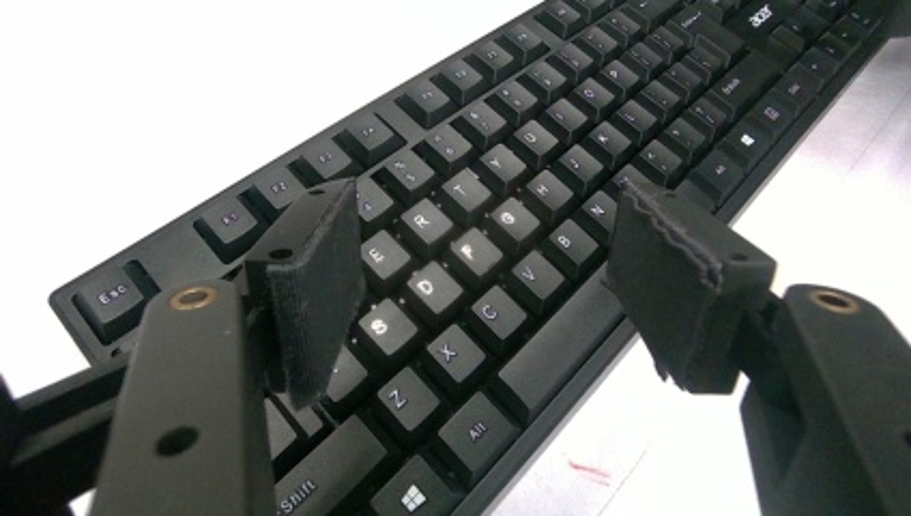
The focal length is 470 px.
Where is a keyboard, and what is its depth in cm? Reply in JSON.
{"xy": [669, 93], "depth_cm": 19.7}
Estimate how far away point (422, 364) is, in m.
0.137
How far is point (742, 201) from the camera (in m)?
0.184
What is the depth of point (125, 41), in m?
0.203
